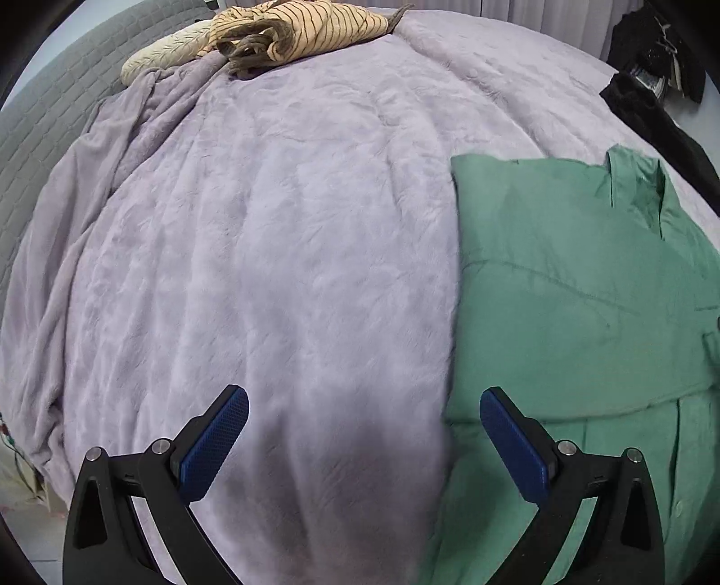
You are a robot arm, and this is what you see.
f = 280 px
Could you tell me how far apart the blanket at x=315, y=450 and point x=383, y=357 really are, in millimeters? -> 72 mm
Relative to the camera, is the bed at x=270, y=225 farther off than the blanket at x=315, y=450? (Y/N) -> Y
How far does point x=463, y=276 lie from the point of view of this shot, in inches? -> 7.0 in
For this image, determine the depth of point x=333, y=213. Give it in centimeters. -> 22.3 cm
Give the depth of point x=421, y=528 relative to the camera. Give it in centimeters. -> 12.5 cm
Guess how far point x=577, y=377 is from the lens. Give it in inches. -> 5.5 in
